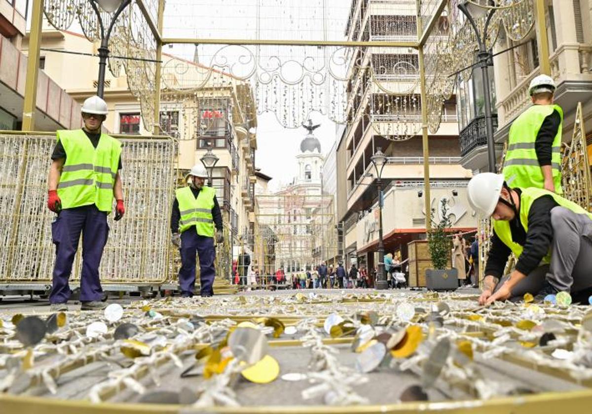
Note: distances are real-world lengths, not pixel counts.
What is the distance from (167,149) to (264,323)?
5069 mm

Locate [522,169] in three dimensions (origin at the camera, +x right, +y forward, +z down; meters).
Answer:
(2.03, 4.27, -0.33)

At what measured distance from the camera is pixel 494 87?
53.1 ft

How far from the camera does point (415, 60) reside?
74.3 feet

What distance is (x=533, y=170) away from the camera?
4188 mm

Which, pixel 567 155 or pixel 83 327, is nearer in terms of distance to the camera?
pixel 83 327

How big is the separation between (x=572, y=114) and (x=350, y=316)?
1117 centimetres

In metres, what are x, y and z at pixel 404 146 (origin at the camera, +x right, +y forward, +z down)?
(7.21, 31.52, -4.04)

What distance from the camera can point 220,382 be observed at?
0.94 metres

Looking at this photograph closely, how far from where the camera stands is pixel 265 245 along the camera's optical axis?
21125 millimetres

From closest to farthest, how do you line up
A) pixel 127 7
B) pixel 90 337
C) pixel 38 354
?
pixel 38 354 → pixel 90 337 → pixel 127 7

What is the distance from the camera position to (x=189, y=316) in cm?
274

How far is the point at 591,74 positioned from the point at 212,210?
8.88m

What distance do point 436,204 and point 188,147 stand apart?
48.1 feet

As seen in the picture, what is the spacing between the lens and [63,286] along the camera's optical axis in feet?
14.2

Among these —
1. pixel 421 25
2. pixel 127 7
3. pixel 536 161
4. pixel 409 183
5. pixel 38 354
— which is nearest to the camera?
pixel 38 354

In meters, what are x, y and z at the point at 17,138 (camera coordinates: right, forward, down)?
(-3.63, 6.18, -0.89)

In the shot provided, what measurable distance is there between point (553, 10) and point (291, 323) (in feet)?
39.5

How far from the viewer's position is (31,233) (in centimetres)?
595

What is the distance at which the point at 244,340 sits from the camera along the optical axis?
45.5 inches

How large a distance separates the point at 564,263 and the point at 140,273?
500cm

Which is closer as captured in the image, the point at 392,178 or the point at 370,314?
the point at 370,314

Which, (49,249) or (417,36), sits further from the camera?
(417,36)
